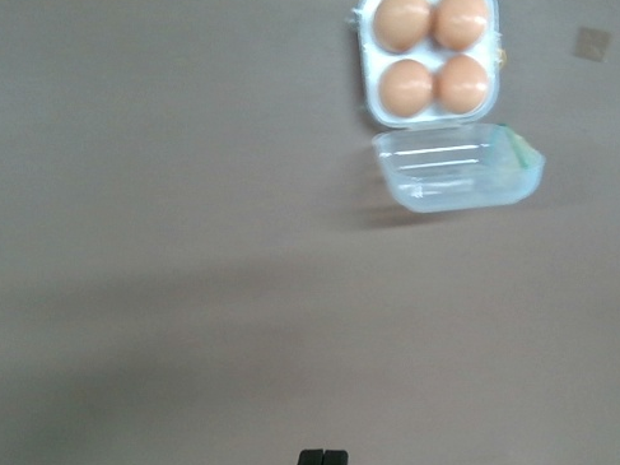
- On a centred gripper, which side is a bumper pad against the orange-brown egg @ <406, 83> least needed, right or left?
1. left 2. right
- 1
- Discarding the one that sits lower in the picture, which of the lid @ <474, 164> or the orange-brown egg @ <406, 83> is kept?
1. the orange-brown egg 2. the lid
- 1
